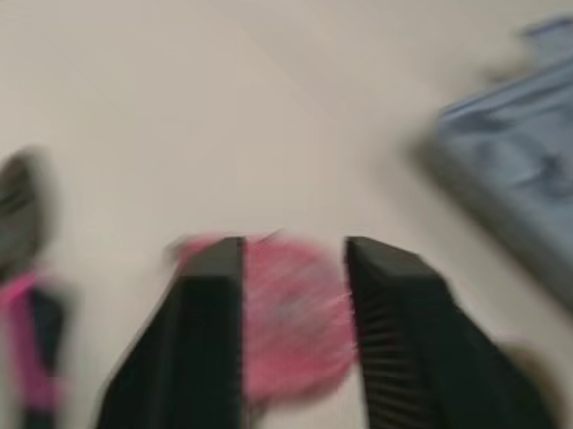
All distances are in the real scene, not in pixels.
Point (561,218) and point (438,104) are 7.5cm apart.
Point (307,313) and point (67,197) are 9.6cm apart.
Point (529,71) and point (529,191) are 7.7cm apart.
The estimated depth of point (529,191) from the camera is 25.4cm.
